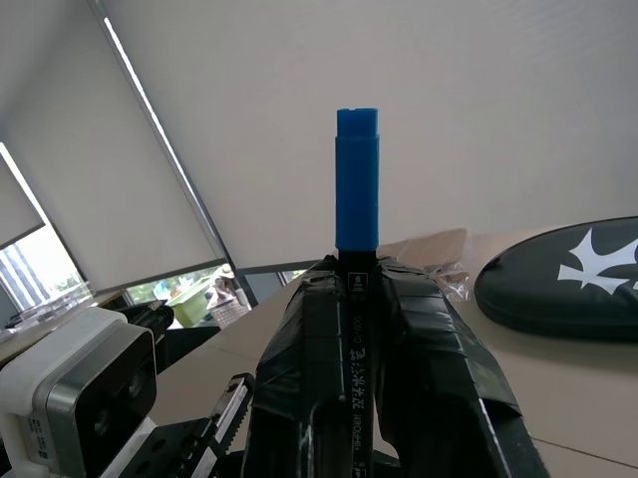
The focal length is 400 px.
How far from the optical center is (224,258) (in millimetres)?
1269

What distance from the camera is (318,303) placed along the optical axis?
0.238 feet

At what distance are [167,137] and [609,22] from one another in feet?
3.384

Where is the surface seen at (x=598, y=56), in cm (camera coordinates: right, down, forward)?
(40.8, -26.3, 56.1)

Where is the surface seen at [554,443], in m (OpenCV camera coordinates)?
(0.155, 0.132, 0.251)

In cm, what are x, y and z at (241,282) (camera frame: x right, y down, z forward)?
(-23.7, 14.1, 129.0)

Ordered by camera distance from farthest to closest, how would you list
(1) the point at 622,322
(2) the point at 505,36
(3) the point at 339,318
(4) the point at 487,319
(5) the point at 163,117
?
1. (5) the point at 163,117
2. (2) the point at 505,36
3. (4) the point at 487,319
4. (1) the point at 622,322
5. (3) the point at 339,318

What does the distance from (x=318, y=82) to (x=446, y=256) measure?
1.596ft

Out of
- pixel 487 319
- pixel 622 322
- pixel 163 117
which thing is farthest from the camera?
pixel 163 117

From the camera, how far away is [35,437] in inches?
4.72

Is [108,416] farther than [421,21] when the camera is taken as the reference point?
No

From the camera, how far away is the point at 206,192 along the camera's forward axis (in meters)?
1.172

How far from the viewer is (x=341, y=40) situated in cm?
76.3

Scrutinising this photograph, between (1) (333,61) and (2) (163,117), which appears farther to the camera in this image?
(2) (163,117)

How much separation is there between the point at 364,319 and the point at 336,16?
0.790 m

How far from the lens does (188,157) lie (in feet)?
3.746

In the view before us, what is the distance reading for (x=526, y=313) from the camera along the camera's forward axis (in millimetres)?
367

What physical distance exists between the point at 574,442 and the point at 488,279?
219mm

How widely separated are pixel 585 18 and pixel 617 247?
366 mm

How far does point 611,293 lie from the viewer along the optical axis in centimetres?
32.4

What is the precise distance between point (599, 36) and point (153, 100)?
1025 millimetres

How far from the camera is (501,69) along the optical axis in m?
0.640

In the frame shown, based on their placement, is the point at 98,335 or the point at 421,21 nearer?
the point at 98,335
